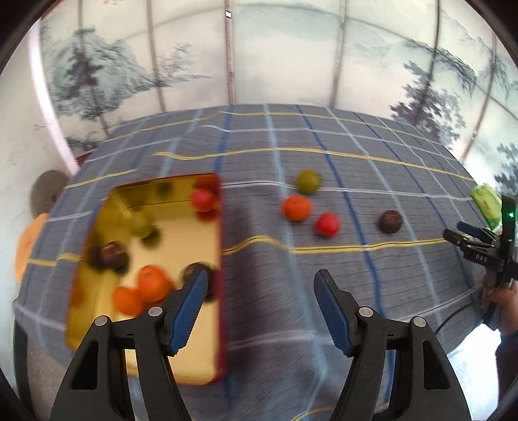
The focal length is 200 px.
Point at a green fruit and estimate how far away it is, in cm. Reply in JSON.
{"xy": [308, 181], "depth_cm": 27.6}
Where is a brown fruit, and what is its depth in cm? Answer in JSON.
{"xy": [391, 221], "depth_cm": 23.7}
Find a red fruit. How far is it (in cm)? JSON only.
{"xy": [328, 224], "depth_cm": 23.0}
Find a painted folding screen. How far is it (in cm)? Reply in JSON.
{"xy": [259, 49], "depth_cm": 62.6}
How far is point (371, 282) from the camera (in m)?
0.202
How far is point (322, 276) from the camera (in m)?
0.098
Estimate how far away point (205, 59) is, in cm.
68.4
